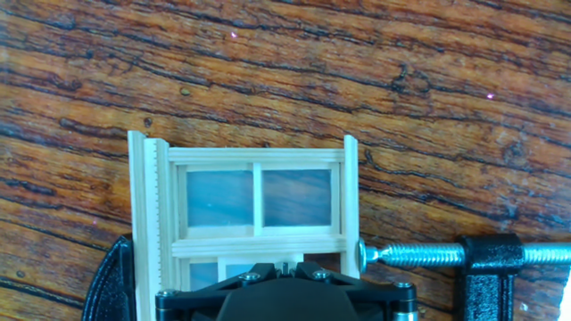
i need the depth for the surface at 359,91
28.2 cm.
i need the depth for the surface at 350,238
26.8 cm.
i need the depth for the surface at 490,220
28.9 cm.
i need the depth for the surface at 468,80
28.3 cm.
